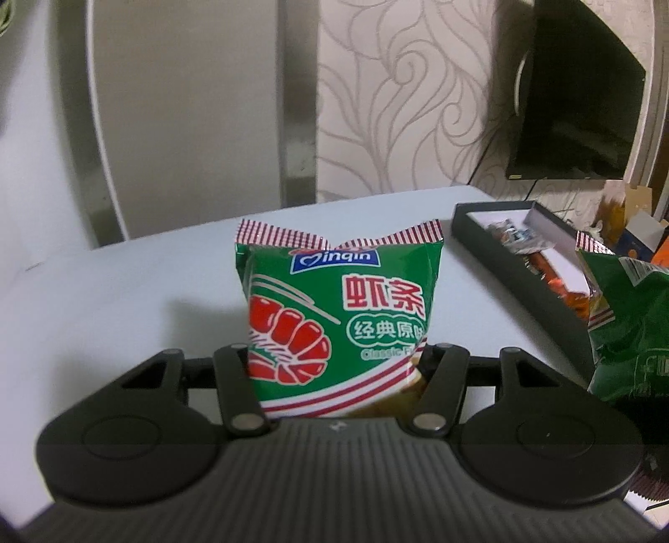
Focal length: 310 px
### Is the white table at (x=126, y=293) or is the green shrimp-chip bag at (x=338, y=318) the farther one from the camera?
It would be the white table.

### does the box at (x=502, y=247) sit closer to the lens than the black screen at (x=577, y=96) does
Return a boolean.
True

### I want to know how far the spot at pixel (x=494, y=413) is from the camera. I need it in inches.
I'd estimate 2.3 inches.

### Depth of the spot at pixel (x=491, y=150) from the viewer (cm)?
About 67.6 centimetres.

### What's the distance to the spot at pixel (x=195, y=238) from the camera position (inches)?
About 14.4 inches.

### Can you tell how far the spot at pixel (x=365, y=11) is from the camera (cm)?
The spot at pixel (x=365, y=11) sits about 40.9 centimetres away.

